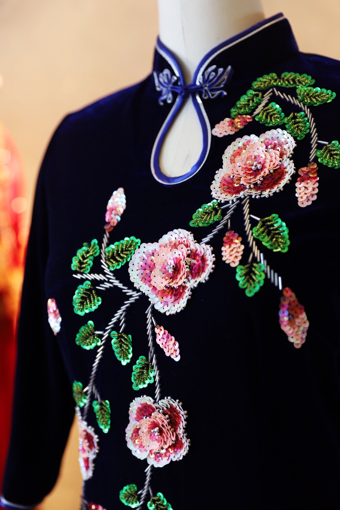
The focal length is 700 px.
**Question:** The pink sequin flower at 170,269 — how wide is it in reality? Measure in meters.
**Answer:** 0.071 m

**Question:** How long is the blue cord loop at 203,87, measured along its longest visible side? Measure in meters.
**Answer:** 0.071 m

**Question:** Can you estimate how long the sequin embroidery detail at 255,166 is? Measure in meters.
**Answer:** 0.087 m

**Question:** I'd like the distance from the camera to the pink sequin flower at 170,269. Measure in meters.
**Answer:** 0.620 m

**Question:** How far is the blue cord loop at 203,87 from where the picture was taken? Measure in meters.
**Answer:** 0.678 m

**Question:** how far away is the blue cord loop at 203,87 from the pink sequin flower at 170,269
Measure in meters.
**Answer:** 0.187 m

